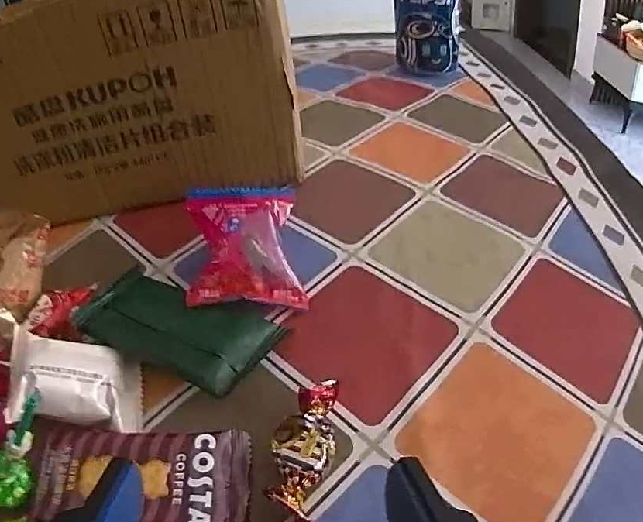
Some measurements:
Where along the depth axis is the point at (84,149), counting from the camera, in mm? 259 millimeters
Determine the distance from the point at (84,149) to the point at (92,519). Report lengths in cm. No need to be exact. 24 centimeters
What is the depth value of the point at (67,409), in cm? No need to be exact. 16 centimeters
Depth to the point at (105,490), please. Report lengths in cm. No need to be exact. 8 centimeters
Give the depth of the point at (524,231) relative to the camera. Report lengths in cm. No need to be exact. 26 centimeters
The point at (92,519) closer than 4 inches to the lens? yes
